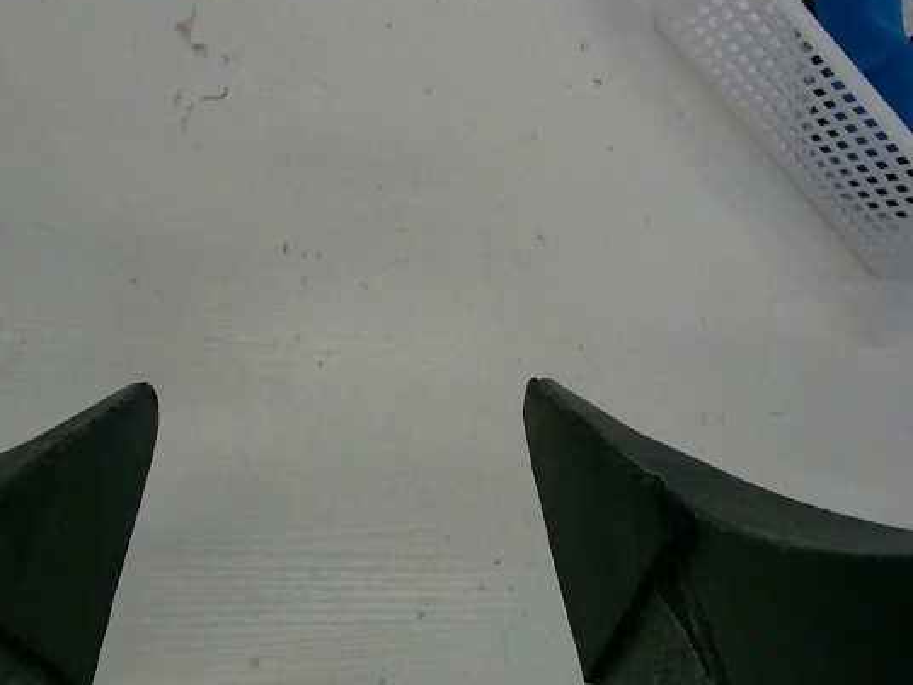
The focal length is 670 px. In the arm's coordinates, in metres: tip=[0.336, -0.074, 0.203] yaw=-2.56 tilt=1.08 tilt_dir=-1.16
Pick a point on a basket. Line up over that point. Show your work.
Basket: pixel (729, 7)
Where the gripper would land: (236, 407)
Gap right in the picture ≈ 0.285 m
Gap up in the picture ≈ 0.247 m
Picture right, in the arm's axes = (cos(yaw), sin(yaw)) = (cos(-2.56), sin(-2.56)) = (-0.836, -0.549)
Picture up, in the arm's axes = (-sin(yaw), cos(yaw)) = (0.549, -0.836)
Move = gap right × picture right + gap up × picture up = 0.285 × (-0.836, -0.549) + 0.247 × (0.549, -0.836) = (-0.103, -0.363) m
Goal = tip + move = (0.336, -0.074) + (-0.103, -0.363) = (0.233, -0.437) m
Length of the move = √((-0.103)² + (-0.363)²) = 0.377 m
Lined up before moving (within 0.02 m)? 0.377 ≥ 0.02, so no
